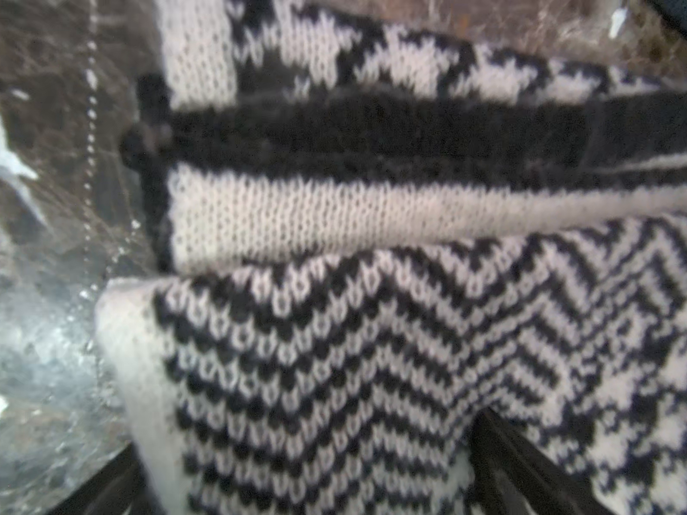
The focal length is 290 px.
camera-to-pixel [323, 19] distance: 6.9 cm
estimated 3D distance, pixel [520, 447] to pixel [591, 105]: 9.8 cm
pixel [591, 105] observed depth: 9.6 cm
